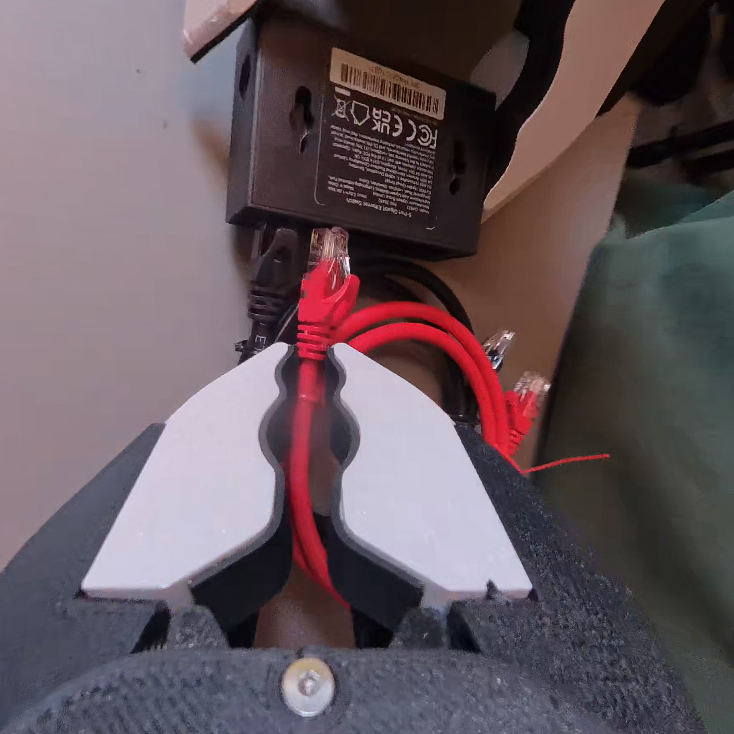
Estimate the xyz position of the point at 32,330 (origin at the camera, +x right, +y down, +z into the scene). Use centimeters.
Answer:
(-8.9, -1.0, 10.9)

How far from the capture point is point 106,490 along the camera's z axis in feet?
0.238

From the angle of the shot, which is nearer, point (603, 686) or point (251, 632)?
point (603, 686)

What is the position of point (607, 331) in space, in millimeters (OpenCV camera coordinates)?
(133, -19, 274)

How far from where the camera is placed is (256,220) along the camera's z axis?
5.01 inches

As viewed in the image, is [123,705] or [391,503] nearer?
[123,705]

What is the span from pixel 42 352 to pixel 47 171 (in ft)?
0.157

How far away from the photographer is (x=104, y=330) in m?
0.120

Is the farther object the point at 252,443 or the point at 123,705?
the point at 252,443

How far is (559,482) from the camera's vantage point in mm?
265

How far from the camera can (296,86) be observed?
0.397 feet

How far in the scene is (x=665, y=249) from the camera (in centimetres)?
27.9

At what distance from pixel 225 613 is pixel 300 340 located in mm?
82

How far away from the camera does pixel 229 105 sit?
0.463ft

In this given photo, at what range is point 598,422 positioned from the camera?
263mm

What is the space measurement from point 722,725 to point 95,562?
28.0 centimetres

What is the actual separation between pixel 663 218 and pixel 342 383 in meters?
0.375

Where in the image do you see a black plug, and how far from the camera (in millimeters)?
[271, 275], 130 millimeters

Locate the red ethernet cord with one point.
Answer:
(306,425)
